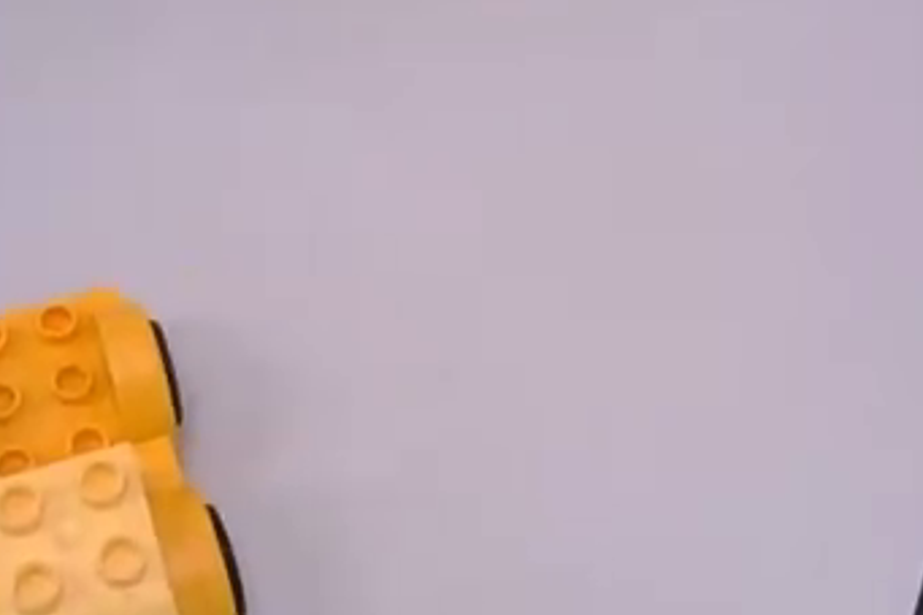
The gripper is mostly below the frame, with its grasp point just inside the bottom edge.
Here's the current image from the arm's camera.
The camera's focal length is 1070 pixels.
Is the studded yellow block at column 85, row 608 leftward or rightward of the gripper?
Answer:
I'd say left.
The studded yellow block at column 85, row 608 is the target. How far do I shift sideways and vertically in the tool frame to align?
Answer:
You'd move 61 mm left and 84 mm down.
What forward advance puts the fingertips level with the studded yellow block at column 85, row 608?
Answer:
Approx. 77 mm.
